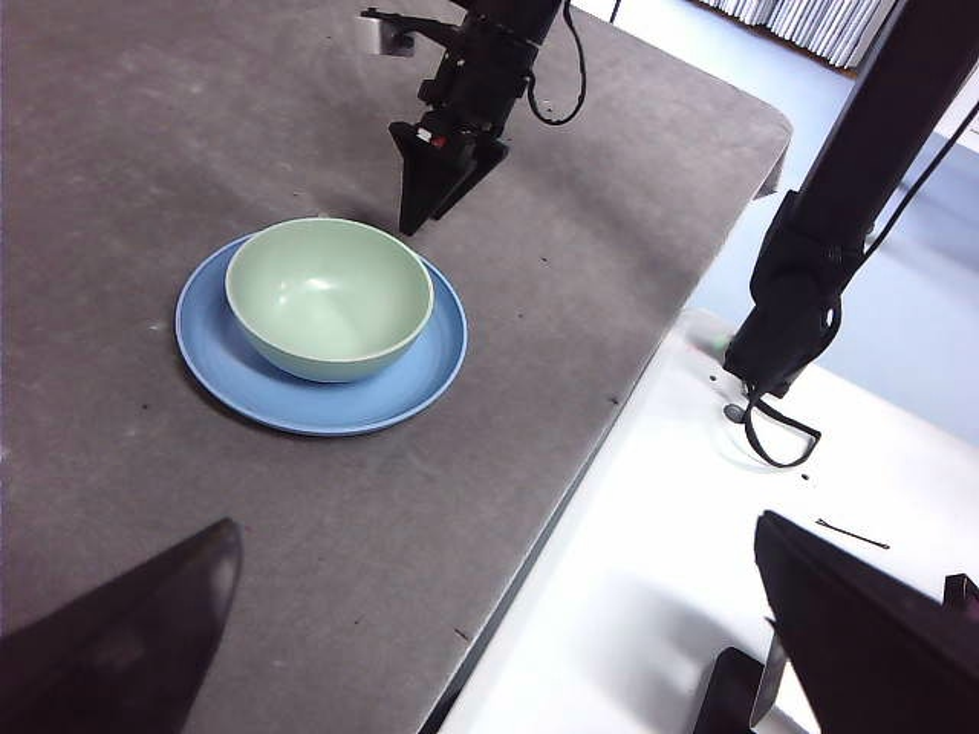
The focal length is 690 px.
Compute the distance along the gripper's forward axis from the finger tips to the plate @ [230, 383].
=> Estimated 330 millimeters.
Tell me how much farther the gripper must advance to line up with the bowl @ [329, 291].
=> 413 millimeters.
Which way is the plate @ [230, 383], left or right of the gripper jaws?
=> That's left.
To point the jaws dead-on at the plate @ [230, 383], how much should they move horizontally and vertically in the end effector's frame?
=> You'd move 183 millimeters to the left and 102 millimeters down.
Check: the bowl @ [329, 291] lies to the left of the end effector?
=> Yes.
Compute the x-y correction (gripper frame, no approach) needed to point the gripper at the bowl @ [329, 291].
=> To line the gripper up with the bowl @ [329, 291] in its own frame, it should move 132 millimeters to the left and 60 millimeters down.
